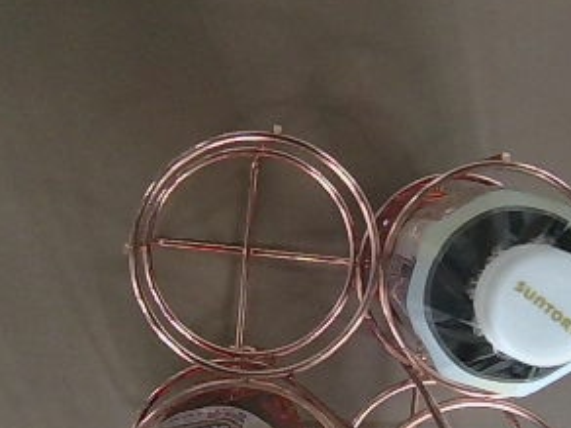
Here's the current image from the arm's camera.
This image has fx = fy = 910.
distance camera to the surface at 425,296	277 mm
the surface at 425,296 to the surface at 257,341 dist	172 mm
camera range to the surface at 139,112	425 mm
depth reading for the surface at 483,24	448 mm
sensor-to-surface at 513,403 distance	453 mm
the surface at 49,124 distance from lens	419 mm
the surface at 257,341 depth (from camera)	436 mm
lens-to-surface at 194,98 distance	428 mm
